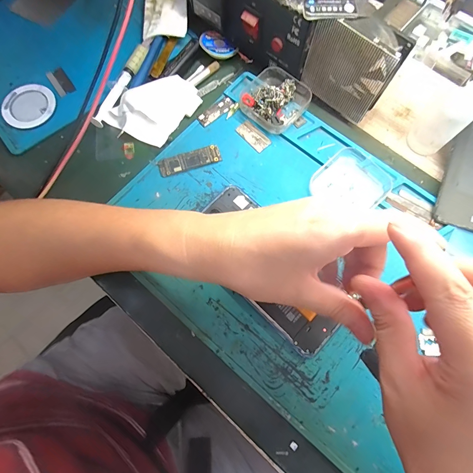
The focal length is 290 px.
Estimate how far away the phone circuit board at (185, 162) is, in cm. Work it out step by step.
Endpoints: (158, 169), (219, 152)
Actual span ≈ 6.6 cm
Apparent span = sqrt((219 - 158)^2 + (169 - 152)^2) = 63 px
Depth = focal length * actual span / apparent span = 290 * 6.6 / 63 = 30.4 cm
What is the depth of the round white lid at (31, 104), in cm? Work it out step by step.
Endpoints: (0, 107), (55, 107)
Actual span ≈ 6.3 cm
Apparent span = 55 - 0 = 55 px
Depth = focal length * actual span / apparent span = 290 * 6.3 / 55 = 33.2 cm
